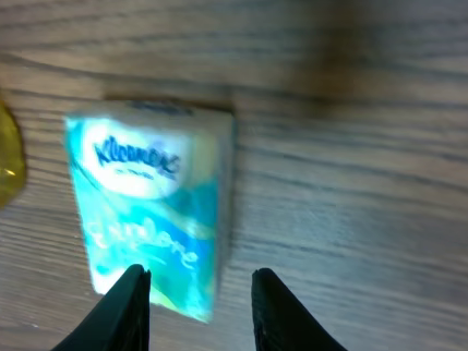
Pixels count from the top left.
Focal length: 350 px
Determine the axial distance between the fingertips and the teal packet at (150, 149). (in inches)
In the gripper's forward direction, the gap from the tips to the teal packet at (150, 149) measures 1.0 in.
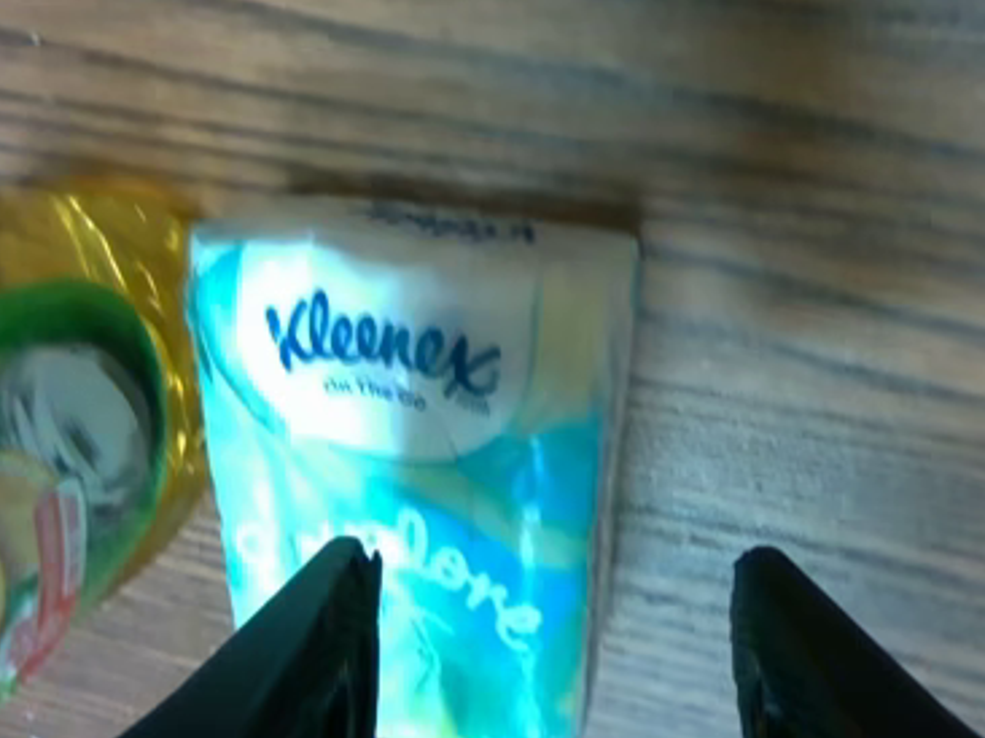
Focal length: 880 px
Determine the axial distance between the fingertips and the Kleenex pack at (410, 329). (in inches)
In the gripper's forward direction, the gap from the tips to the Kleenex pack at (410, 329) measures 0.6 in.
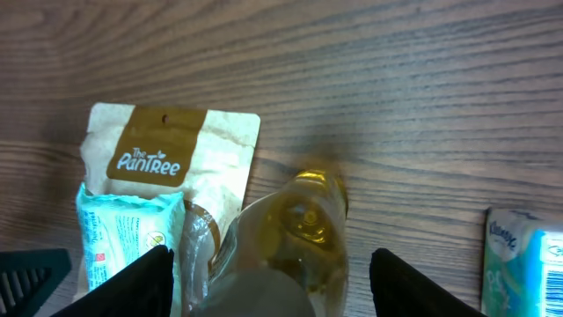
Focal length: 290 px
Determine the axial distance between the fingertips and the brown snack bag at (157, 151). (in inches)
In the gripper's forward direction, the gap from the tips to the brown snack bag at (157, 151) measures 5.1 in.
